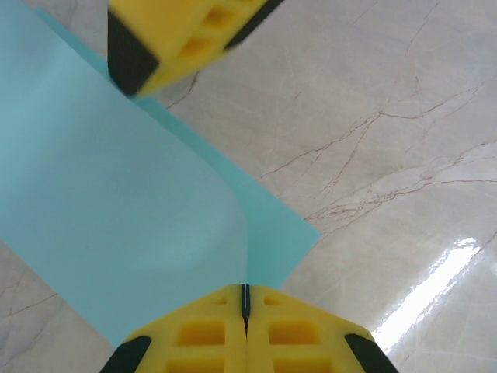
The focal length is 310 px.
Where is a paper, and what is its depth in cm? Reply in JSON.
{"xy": [128, 224], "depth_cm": 13.9}
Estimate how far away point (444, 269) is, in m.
0.126
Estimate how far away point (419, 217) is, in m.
0.130
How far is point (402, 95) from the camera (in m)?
0.139
